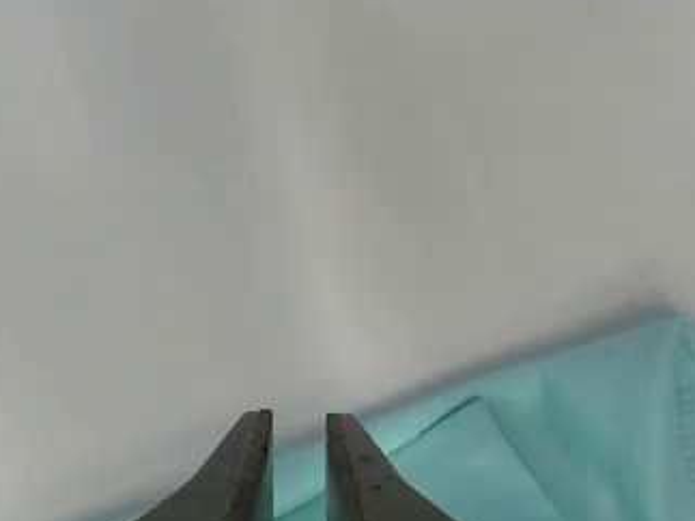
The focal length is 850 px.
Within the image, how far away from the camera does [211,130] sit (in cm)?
29.8

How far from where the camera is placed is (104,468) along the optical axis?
308 millimetres

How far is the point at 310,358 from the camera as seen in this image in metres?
0.295

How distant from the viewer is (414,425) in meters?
0.290

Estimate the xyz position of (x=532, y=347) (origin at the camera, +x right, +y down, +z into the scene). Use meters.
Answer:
(0.062, 0.030, 0.285)

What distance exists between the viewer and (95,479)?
0.308 m

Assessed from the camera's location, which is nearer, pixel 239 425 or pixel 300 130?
pixel 239 425

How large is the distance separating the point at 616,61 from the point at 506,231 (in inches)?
2.49

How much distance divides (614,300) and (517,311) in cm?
3.1

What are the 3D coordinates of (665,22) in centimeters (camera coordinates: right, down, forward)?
(10.0, -7.4, 27.6)

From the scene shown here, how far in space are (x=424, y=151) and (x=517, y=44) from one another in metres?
0.045

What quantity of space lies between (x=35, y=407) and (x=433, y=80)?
18.8cm

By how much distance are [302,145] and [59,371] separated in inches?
4.88

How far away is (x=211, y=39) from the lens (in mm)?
297

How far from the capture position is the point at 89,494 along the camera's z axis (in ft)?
1.013

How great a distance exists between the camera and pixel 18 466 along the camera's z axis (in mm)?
313

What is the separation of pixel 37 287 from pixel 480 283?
162mm

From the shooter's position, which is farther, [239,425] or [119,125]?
[119,125]

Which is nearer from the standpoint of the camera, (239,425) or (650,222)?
(239,425)

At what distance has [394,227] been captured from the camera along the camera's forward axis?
29.0 centimetres

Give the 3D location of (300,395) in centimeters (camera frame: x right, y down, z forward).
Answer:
(-1.7, 4.8, 29.6)
